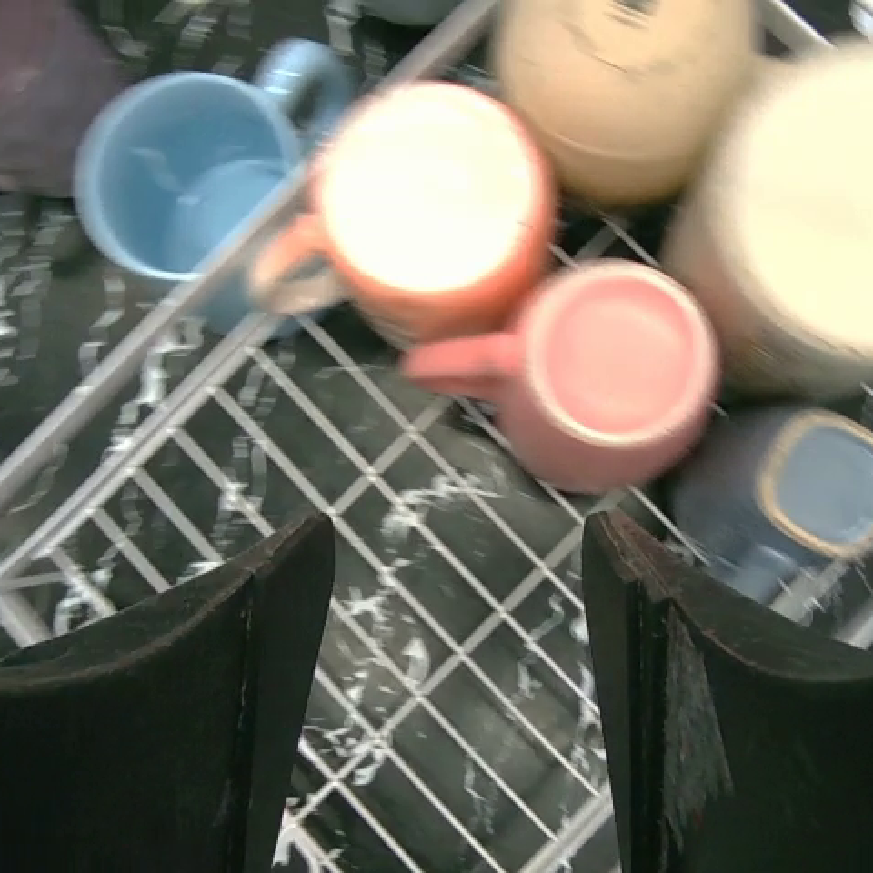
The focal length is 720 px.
Along the direction of approach, how far does the mauve mug at column 13, row 73 lie ahead of the tips in cm?
Answer: roughly 23.2 centimetres
how much do we shift the wrist sideways to center the fingers on the mauve mug at column 13, row 73
Give it in cm.
Answer: left: 19.3 centimetres
For alignment with the light blue cup at column 182, row 155, what lateral step should the arm take in cm?
Answer: left: 13.9 centimetres
how far till the fingertips are even with the light blue cup at column 182, row 155
Give it in cm.
Answer: roughly 24.5 centimetres
